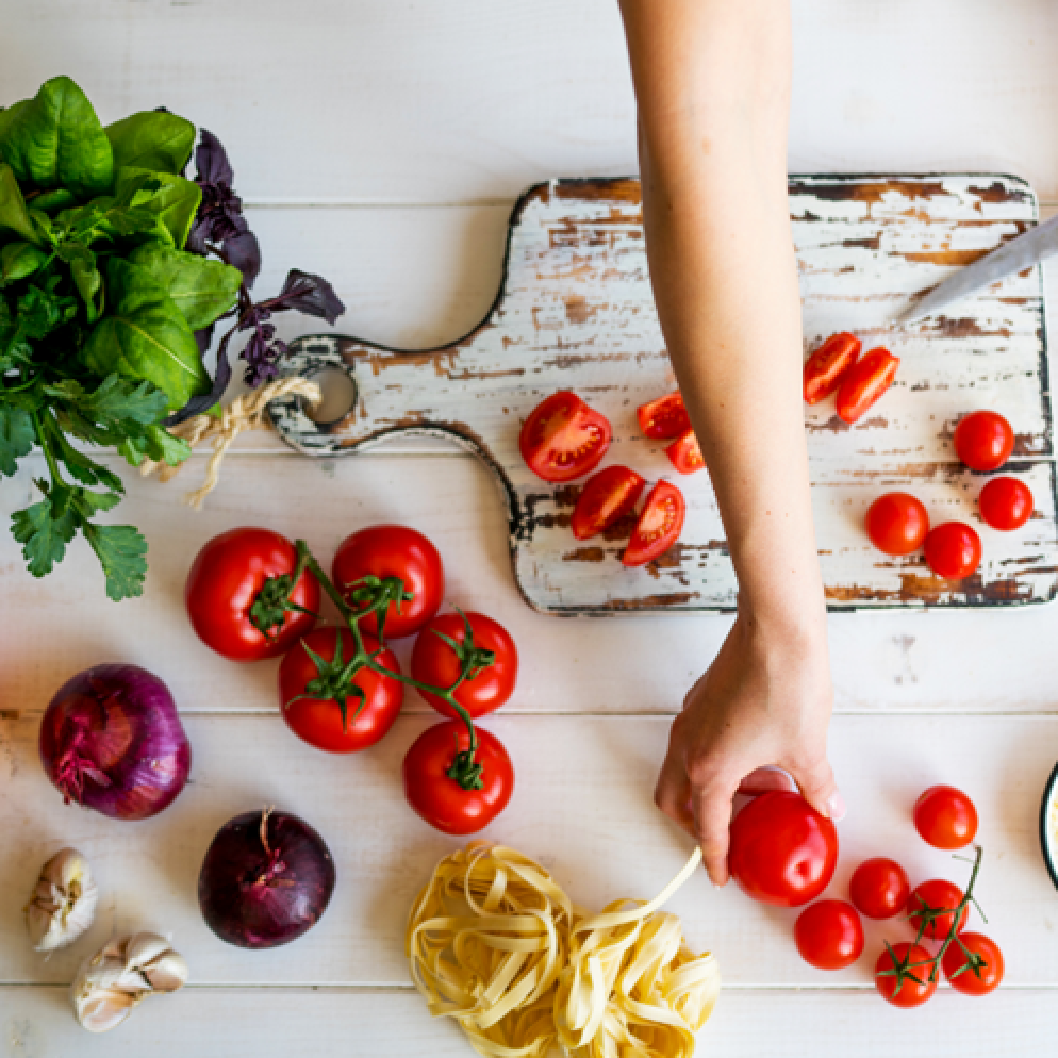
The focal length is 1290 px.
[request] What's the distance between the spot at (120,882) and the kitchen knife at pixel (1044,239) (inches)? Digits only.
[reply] 23.3
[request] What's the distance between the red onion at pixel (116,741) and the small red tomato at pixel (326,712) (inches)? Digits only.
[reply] 4.1
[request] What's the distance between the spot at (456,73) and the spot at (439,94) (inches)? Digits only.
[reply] 0.6
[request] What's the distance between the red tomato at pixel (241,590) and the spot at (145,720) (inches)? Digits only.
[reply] 3.2
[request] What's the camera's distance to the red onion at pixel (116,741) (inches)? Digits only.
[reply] 25.3
